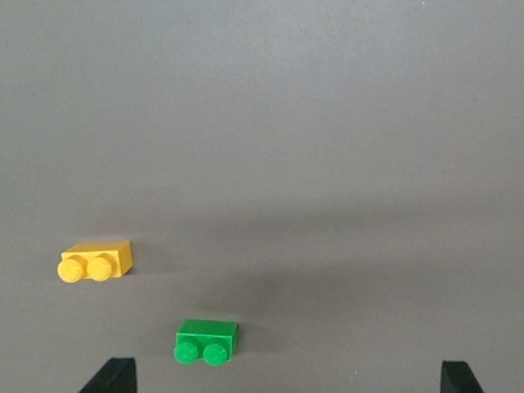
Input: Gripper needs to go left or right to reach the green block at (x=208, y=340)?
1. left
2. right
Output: 1
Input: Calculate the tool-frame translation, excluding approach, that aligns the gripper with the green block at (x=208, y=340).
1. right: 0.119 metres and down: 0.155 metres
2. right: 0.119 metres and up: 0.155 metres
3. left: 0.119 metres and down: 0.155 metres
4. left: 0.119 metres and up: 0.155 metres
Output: 3
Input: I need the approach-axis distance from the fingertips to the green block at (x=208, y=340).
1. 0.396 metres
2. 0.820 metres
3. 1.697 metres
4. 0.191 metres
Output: 1
